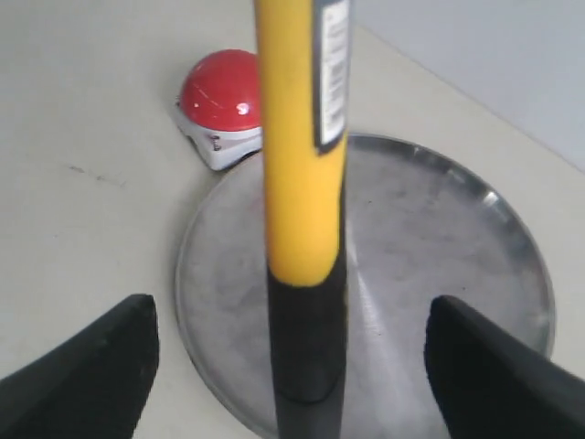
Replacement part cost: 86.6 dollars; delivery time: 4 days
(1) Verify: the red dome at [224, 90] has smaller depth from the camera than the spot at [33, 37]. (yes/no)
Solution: yes
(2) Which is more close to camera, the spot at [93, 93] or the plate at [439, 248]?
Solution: the plate at [439, 248]
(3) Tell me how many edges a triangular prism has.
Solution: A triangular prism has nine edges.
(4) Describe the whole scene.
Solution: A flat round grey metallic object lies on a pale surface, with a red dome on a white base beside it. A long yellow and black object stretches down the middle of the view, in front of the metallic object. Two dark, blurry gripper fingers reach in from the lower left and lower right.
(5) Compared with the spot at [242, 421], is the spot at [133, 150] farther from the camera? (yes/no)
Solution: yes
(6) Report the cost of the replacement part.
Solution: 86.6 dollars
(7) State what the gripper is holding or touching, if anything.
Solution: Nothing that can be clearly seen
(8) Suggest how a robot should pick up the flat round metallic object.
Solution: Grip it by its rim and keep it level while lifting it slowly.
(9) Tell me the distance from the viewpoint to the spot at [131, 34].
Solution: 54.5 centimeters
